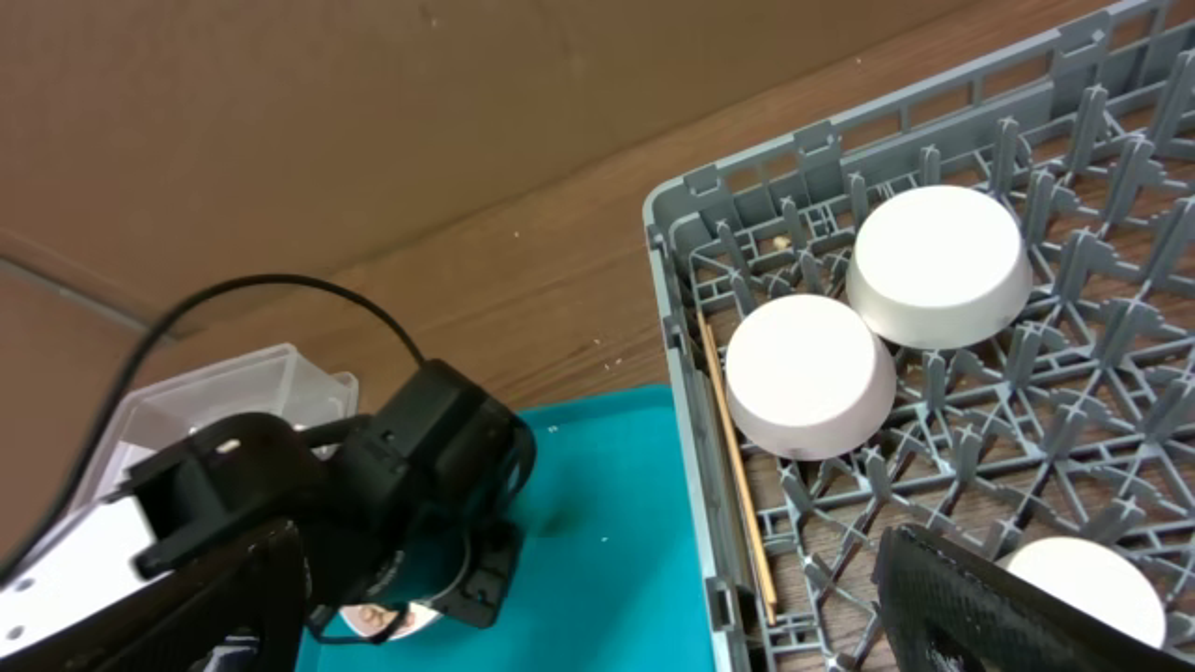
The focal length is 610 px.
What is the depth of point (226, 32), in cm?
58.2
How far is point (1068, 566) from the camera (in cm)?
26.8
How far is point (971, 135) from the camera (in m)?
0.482
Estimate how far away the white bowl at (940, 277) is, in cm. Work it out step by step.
Physical span ~ 11.0 cm
Edge pixels: (939, 187), (939, 348)
Apparent span = 348 - 187 = 161 px
Depth = focal length * physical span / apparent span = 610 * 11.0 / 161 = 41.7 cm
